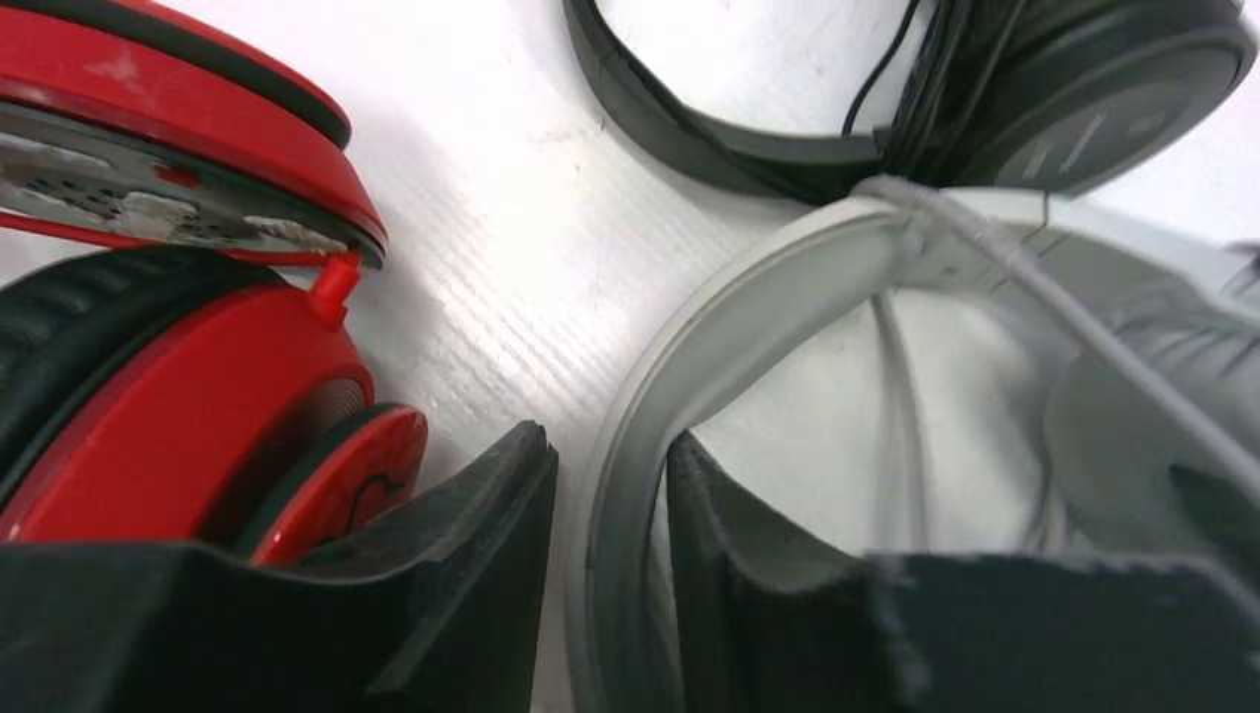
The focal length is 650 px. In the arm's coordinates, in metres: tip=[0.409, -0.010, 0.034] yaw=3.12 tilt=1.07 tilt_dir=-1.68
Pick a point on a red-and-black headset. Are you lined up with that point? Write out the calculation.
Red-and-black headset: at (198, 427)
Where the gripper would land, going straight down: (604, 437)
Gap right in the image ≈ -0.062 m
Gap up in the image ≈ -0.004 m
Image right, in the arm's axes = (cos(yaw), sin(yaw)) = (cos(3.12), sin(3.12)) = (-1.000, 0.022)
Image up, in the arm's axes = (-sin(yaw), cos(yaw)) = (-0.022, -1.000)
Move = gap right · image right + gap up · image up = -0.062 · (-1.000, 0.022) + (-0.004) · (-0.022, -1.000) = (0.062, 0.003) m
Target = tip + move = (0.409, -0.010) + (0.062, 0.003) = (0.471, -0.007) m
Distance to move = √(0.062² + 0.003²) = 0.062 m
Lined up (within 0.02 m)? 0.062 ≥ 0.02, so no
